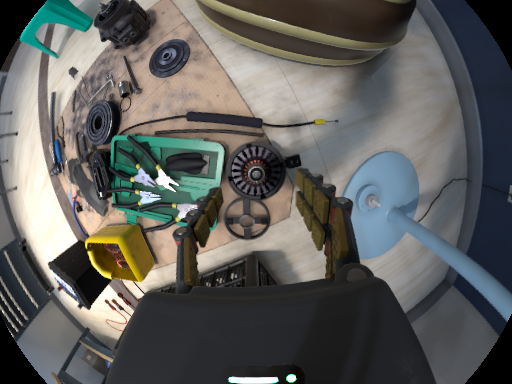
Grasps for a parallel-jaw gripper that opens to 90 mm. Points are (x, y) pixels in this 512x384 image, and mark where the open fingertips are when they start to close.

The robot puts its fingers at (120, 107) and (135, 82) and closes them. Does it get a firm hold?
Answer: No

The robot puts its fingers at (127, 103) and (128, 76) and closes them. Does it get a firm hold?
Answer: Yes

